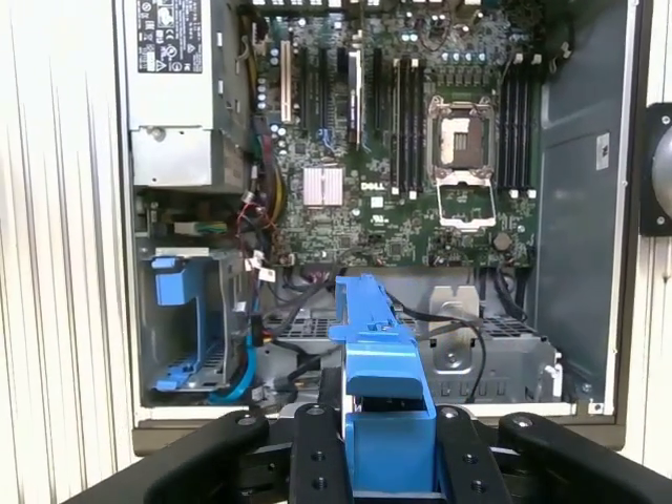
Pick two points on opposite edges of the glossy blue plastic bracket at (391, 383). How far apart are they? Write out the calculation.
Real size ≈ 2.0 cm
Opposite edges: (345, 390), (425, 378)
Size in the image = √((425 − 345)² + (390 − 378)²) = 81 px
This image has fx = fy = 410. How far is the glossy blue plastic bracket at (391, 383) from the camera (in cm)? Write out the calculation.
Distance = focal length × real size ÷ size in the image = 410 × 2.0 ÷ 81 = 10.1 cm
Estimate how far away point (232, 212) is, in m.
0.469
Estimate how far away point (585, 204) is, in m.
0.381
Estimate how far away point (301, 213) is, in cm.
47.4
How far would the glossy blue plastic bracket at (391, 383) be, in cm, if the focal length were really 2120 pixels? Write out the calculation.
Distance = focal length × real size ÷ size in the image = 2120 × 2.0 ÷ 81 = 52.3 cm
